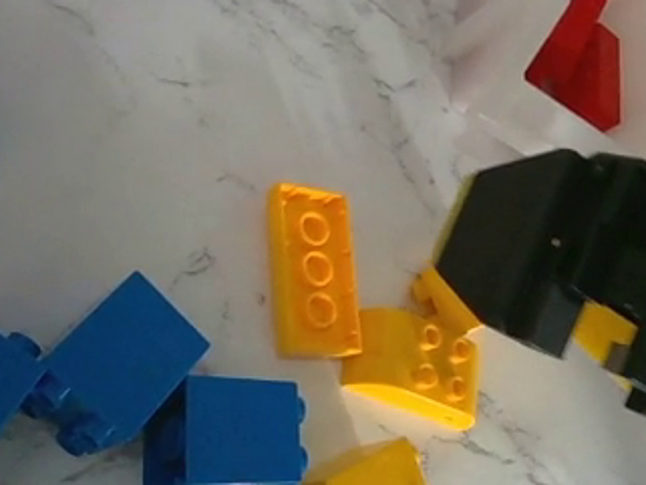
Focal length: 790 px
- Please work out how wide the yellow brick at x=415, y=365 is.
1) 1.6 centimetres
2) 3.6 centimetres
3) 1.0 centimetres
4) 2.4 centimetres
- 2)
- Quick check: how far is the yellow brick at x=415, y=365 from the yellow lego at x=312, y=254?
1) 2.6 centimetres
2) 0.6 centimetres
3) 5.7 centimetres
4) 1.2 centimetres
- 3)
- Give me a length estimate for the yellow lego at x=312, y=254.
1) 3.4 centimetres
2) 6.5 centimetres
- 2)
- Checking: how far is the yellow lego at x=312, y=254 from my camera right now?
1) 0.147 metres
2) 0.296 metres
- 2)
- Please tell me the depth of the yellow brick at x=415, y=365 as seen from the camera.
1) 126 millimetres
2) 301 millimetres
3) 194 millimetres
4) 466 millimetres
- 2)
